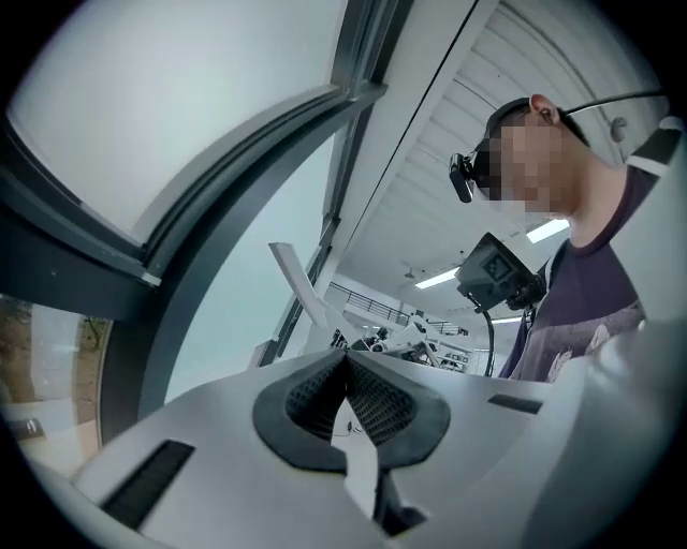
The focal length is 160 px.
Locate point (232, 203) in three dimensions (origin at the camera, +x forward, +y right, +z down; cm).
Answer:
(22.6, -18.4, -11.3)

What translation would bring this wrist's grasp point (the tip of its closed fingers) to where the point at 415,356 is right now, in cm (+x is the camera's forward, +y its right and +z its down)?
(8.7, 9.1, 6.4)

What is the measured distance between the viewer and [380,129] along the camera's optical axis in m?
1.060

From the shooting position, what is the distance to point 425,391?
0.058 meters

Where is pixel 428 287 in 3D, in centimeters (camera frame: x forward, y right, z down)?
(338.7, 190.6, 37.2)

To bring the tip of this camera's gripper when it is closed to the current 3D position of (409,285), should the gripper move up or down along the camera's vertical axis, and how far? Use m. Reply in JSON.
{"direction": "down", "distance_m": 0.304}

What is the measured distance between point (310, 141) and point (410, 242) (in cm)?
249.5

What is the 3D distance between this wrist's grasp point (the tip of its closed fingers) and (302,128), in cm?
45.3

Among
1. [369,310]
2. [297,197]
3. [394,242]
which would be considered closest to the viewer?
[297,197]

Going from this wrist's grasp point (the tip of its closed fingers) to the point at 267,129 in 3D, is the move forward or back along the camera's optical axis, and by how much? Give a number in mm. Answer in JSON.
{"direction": "forward", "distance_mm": 145}

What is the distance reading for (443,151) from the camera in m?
1.182

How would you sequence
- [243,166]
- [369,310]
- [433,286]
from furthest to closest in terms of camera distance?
[369,310]
[433,286]
[243,166]

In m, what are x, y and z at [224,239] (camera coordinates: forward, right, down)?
(0.228, -0.194, -0.052)

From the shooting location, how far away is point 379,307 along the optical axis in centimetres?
474.9

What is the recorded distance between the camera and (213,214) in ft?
0.673

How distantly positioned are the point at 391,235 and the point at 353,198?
38.05 inches

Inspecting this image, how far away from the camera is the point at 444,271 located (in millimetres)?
2746

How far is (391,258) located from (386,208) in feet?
4.150

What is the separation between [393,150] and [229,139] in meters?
1.444

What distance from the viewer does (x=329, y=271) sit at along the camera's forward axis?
9.956ft

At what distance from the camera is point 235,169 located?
0.719 ft

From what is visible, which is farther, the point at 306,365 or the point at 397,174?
the point at 397,174

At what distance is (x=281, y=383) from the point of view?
6.5 centimetres

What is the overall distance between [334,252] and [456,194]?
2.277 m

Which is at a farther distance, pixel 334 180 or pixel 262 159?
pixel 334 180

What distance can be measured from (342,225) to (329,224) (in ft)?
1.254

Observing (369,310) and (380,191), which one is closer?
(380,191)
